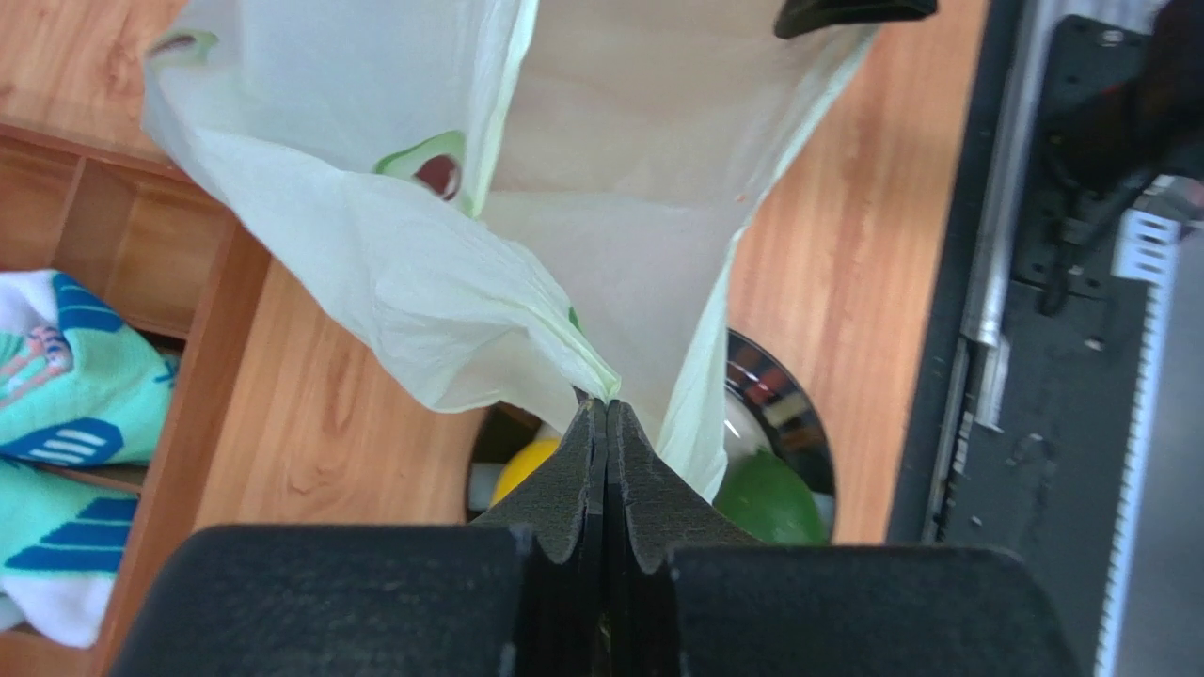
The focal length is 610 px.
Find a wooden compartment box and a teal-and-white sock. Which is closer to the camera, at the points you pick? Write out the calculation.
Wooden compartment box: pixel (106, 219), depth ≈ 36.0 cm
Teal-and-white sock: pixel (86, 410), depth ≈ 30.3 cm
Comparison: 30.3 < 36.0
Answer: teal-and-white sock
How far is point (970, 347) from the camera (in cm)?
42.1
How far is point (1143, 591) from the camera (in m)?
0.406
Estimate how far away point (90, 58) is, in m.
0.387
